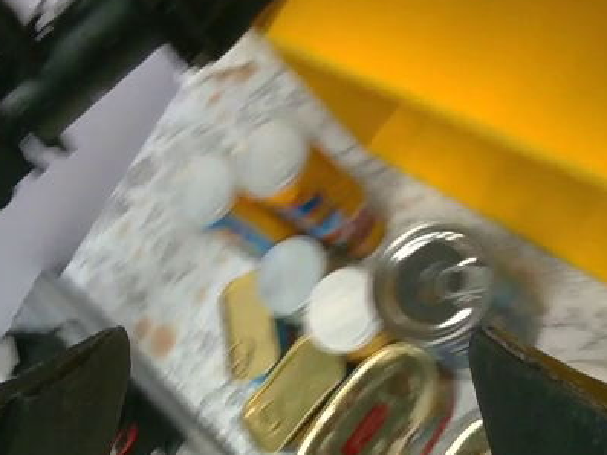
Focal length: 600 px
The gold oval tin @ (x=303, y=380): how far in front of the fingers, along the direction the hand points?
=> 16 centimetres
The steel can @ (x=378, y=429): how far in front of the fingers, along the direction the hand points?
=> 11 centimetres
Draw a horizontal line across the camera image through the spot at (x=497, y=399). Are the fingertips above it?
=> yes
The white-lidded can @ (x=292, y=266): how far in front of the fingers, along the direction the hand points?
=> 24 centimetres
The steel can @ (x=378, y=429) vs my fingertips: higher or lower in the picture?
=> lower
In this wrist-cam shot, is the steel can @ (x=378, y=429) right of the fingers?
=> yes
